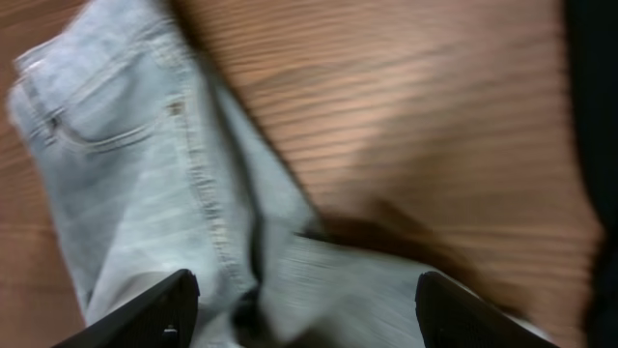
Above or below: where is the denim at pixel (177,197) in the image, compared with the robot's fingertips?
above

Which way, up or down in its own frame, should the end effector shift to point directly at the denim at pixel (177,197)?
down

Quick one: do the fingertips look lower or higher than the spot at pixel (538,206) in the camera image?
lower

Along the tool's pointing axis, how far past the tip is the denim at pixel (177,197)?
128 millimetres

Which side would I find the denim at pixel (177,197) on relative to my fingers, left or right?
left

